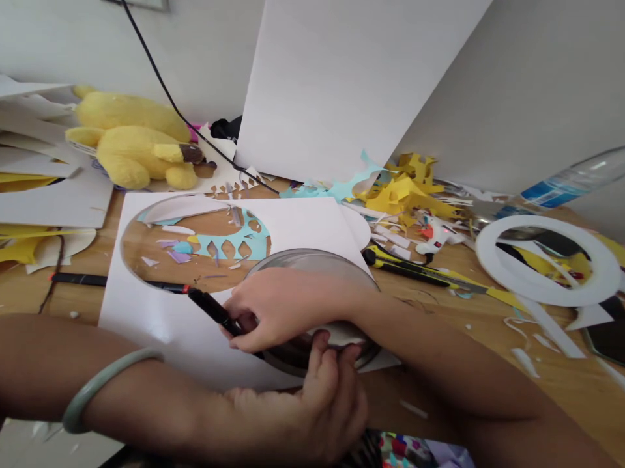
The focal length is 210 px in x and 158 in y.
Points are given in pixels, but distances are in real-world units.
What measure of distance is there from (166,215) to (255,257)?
166 mm

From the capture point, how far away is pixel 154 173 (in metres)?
0.313

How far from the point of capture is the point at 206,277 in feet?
0.821

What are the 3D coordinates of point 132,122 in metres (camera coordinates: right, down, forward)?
(-0.288, -0.238, 0.286)

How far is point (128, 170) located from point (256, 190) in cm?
20.4

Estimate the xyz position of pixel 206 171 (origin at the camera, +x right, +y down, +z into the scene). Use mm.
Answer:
(-228, -180, 411)

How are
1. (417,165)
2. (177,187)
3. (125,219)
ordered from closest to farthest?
1. (125,219)
2. (177,187)
3. (417,165)

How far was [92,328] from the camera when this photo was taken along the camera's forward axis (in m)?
0.171

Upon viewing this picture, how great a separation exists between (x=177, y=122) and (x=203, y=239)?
0.976ft

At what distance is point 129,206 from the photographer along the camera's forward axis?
0.793 ft

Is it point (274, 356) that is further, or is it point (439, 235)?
point (439, 235)

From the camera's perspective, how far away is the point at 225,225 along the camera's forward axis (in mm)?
314

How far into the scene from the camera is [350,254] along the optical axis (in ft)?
1.066

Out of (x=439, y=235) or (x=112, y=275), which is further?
(x=439, y=235)

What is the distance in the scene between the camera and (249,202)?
34.1cm

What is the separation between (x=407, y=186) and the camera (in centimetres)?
39.5

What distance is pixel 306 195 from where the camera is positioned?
37.9 centimetres

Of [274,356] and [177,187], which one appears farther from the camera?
[177,187]

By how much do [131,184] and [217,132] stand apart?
0.726 feet

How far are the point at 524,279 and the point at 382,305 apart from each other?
0.340m

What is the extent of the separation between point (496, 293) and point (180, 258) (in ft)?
1.543

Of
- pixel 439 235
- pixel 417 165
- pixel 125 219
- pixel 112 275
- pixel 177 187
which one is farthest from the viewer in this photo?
pixel 417 165

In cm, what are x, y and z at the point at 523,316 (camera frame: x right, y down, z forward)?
(29.0, 15.4, 35.0)
